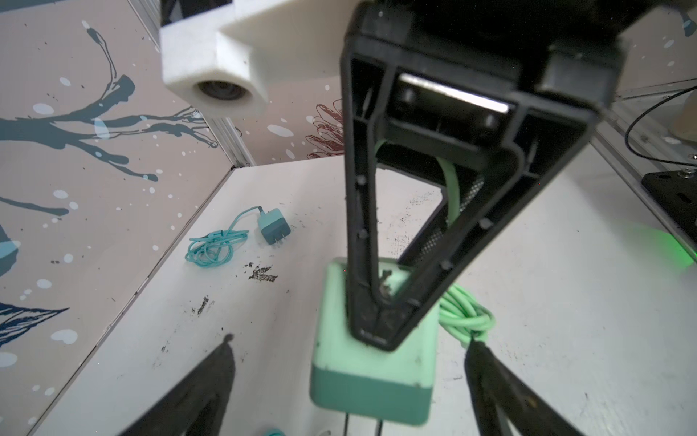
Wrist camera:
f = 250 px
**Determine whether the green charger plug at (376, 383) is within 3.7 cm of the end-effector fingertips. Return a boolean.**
true

